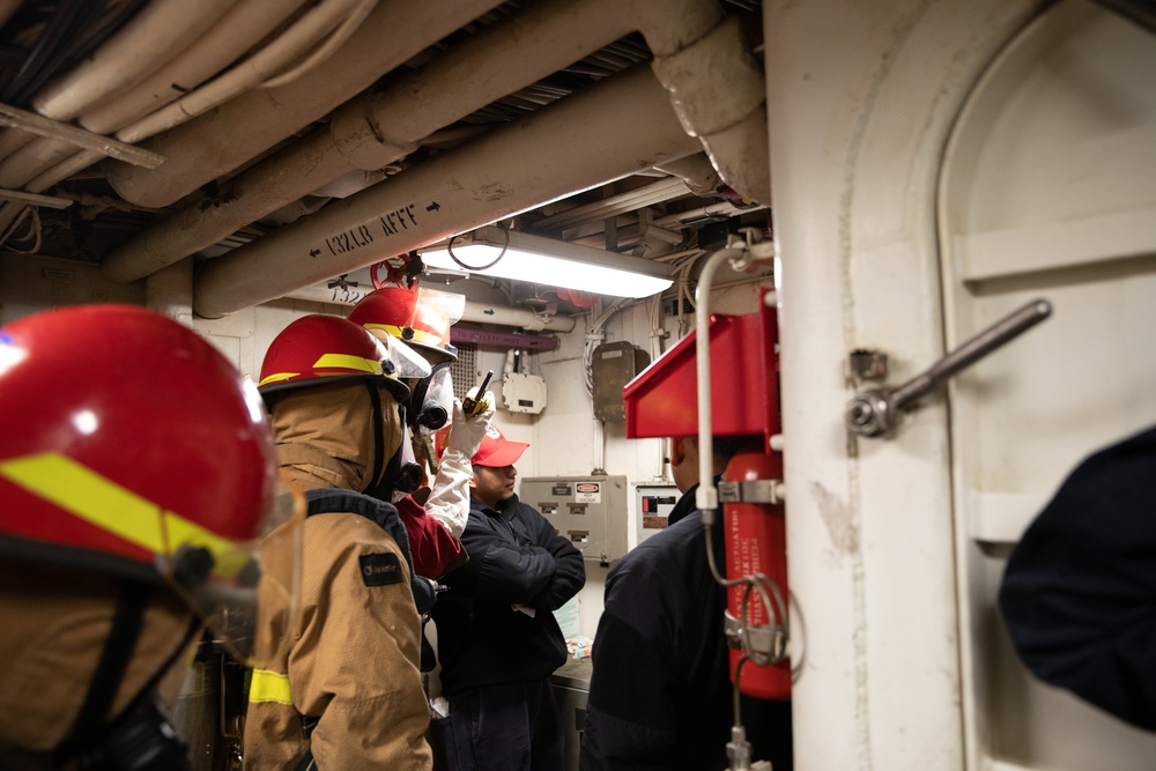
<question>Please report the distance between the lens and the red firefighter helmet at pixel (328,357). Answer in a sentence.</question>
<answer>The camera sees the red firefighter helmet at pixel (328,357) at a depth of 2.26 meters.</answer>
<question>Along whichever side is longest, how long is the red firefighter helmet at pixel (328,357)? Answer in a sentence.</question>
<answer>The longest visible dimension of the red firefighter helmet at pixel (328,357) is 0.35 meters.</answer>
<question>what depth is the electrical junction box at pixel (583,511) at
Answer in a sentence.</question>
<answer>The distance between the camera and the electrical junction box at pixel (583,511) comes out to 4.44 meters.</answer>
